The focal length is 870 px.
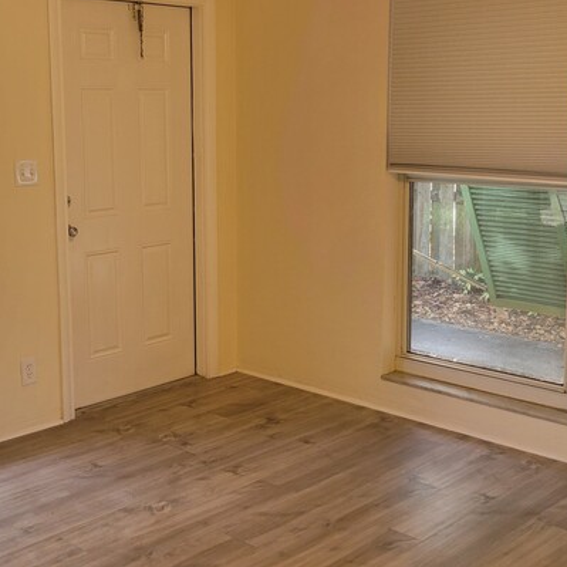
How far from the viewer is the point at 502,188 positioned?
12.9 ft

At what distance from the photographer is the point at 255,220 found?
4.79 meters

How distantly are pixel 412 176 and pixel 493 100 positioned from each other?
57 centimetres

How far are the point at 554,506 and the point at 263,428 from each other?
1347 millimetres

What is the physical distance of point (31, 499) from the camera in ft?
11.1

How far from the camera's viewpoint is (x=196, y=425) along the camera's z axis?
4.17 m

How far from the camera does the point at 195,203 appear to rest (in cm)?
474

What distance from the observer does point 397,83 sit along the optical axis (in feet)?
13.3

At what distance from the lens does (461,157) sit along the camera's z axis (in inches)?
154

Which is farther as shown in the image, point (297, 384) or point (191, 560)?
point (297, 384)

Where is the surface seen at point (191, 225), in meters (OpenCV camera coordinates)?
(-0.51, -0.32, 4.75)

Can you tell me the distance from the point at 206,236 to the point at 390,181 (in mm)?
1099

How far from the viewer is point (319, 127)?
440 centimetres

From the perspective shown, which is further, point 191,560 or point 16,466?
point 16,466

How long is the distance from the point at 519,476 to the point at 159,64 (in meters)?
2.60

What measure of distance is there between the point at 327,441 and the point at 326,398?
572 mm

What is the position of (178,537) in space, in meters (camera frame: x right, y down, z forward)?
(-0.37, 0.89, 3.11)

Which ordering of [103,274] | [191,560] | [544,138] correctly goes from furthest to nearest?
[103,274], [544,138], [191,560]

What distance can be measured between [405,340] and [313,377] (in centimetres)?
56

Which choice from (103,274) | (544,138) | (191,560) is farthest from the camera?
(103,274)

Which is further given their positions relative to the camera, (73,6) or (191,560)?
(73,6)

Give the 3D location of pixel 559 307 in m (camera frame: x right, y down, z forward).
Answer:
(1.19, 0.10, 3.89)

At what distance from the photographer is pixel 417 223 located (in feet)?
14.0
